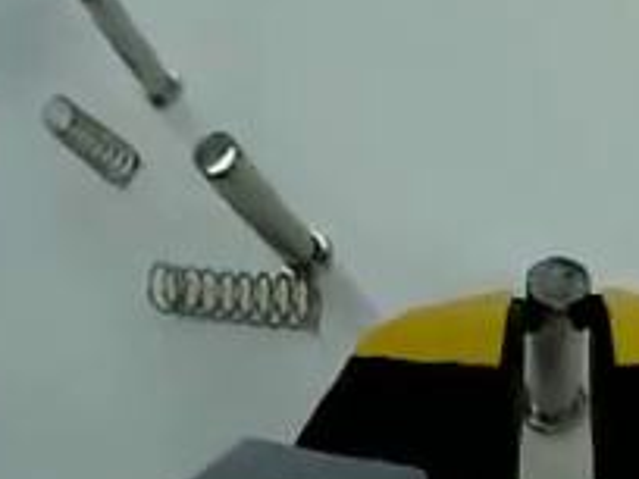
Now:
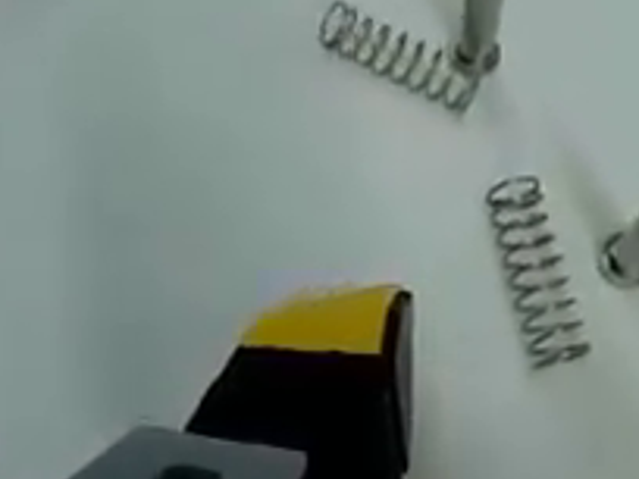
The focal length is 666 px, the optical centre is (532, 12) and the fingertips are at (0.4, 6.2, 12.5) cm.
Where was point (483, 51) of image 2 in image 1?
[307, 253]
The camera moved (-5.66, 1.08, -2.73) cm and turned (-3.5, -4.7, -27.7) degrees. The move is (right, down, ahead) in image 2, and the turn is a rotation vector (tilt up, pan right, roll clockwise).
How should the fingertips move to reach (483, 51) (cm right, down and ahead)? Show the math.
In image 1: (307, 253)
Lens distortion: too large to triangulate
Estimated depth ≈ 20.4 cm
Right of the camera = (x - centre x) · depth / focal length = (483 - 532) · 20.4 / 666 = -1.5 cm
Down from the camera = (y - centre y) · depth / focal length = (51 - 12) · 20.4 / 666 = 1.2 cm
Offset = (right, down, depth) - fingertips = (-1.5, 1.2, 20.4) - (0.4, 6.2, 12.5) = (-1.9, -5.0, 7.9) cm
Would the fingertips close on that exact spot? no
